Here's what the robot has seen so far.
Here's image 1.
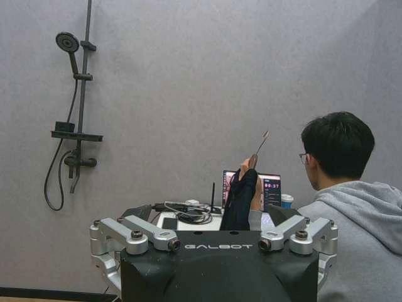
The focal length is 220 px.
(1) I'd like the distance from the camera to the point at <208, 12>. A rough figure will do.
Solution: 5 ft.
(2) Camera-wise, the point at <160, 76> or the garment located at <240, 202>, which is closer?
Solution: The garment located at <240, 202>.
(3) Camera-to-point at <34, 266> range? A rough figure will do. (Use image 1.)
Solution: 5 ft.
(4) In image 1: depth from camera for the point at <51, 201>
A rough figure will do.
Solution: 5 ft.
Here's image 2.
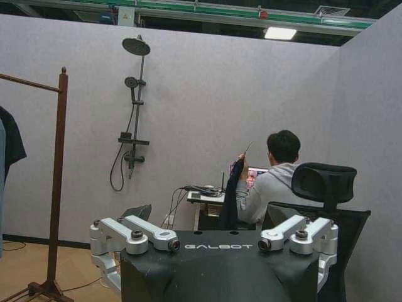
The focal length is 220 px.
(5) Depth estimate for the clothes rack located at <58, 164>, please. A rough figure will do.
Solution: 5 ft.
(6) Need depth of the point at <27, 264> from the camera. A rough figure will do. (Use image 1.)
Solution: 5 ft.
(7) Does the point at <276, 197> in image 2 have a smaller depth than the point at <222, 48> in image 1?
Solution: Yes.
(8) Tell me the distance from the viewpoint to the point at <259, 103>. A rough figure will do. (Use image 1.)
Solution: 5 ft.
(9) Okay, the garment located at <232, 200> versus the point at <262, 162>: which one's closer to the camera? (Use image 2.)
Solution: The garment located at <232, 200>.
